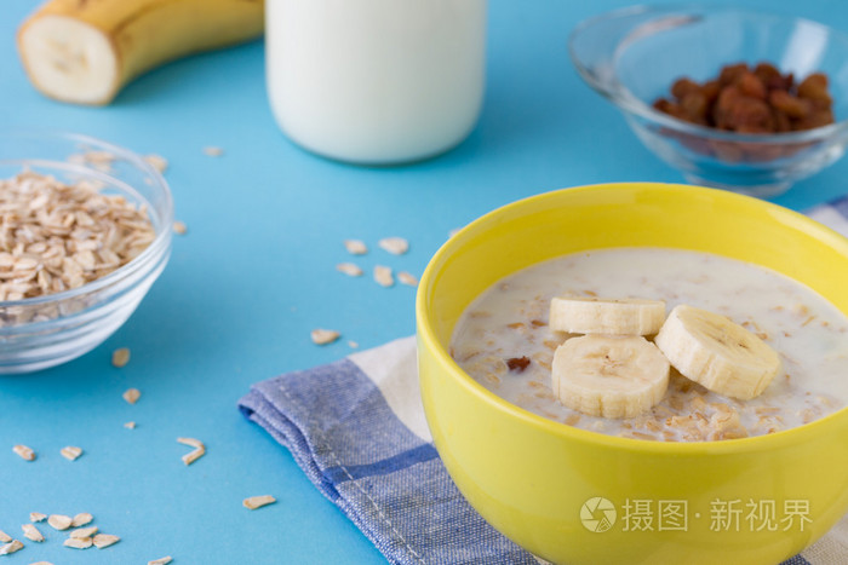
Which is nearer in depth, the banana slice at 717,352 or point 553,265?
The banana slice at 717,352, by the look of it.

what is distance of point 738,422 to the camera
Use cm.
40.7cm from the camera.

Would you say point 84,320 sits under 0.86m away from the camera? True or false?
True

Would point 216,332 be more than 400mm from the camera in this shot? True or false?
True

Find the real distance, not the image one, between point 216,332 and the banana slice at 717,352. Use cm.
Roughly 20.1cm in a straight line.

